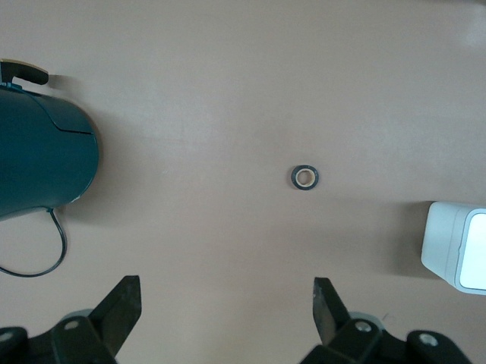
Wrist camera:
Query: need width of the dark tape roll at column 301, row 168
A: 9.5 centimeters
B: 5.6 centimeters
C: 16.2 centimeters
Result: B
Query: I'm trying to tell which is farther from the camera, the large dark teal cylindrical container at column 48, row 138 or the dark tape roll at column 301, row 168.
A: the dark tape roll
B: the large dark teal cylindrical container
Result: A
